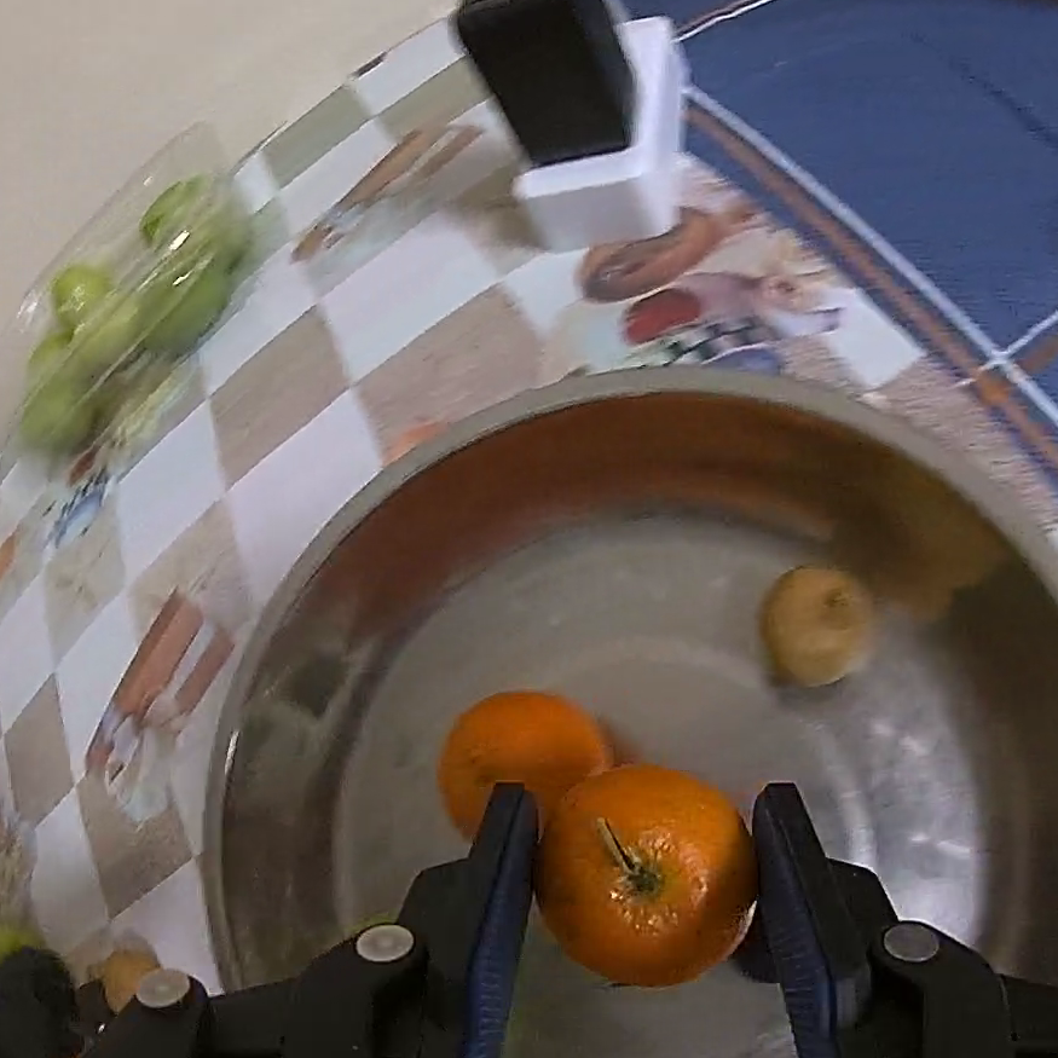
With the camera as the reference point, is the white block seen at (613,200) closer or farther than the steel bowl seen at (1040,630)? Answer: Farther.
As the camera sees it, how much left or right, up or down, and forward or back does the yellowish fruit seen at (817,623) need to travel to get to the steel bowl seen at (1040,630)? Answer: Right 45 mm, then down 1 mm, then back 18 mm.
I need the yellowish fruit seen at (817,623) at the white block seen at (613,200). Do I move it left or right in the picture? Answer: Left.
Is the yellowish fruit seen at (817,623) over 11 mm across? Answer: Yep.
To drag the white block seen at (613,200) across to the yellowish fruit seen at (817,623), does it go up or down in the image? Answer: Down.
